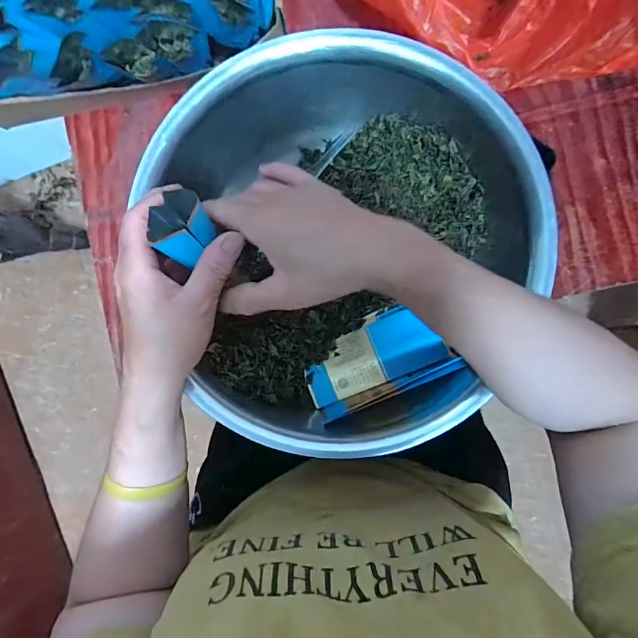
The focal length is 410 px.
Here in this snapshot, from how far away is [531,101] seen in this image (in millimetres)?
425

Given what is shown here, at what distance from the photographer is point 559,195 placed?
0.429m

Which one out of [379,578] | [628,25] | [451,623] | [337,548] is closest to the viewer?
[451,623]

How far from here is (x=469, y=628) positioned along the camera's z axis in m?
0.212

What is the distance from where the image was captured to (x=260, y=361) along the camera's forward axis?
0.363 metres

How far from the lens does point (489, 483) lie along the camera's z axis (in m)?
0.471

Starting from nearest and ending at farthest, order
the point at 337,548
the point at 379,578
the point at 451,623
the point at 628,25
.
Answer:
the point at 451,623 → the point at 379,578 → the point at 337,548 → the point at 628,25

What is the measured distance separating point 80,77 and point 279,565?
0.417 m

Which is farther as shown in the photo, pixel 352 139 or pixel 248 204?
pixel 352 139

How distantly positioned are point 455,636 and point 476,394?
0.534ft

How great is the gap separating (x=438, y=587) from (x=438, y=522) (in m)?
0.070

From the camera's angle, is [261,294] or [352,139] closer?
[261,294]

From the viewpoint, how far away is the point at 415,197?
0.388 meters

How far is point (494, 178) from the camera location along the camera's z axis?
0.381m

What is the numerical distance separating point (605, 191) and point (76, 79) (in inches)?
20.30

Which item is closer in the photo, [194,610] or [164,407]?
[194,610]

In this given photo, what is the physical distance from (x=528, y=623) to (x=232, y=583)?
16.3cm

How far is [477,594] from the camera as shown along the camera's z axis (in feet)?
0.741

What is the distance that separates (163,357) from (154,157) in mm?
170

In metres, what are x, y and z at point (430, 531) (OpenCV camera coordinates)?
(0.078, 0.149, 0.287)

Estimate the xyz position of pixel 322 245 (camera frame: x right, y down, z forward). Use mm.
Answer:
(3, -47, 265)

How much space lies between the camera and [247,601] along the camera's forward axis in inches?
9.20

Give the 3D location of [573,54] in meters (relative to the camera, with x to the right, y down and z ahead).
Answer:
(0.210, -0.218, 0.338)
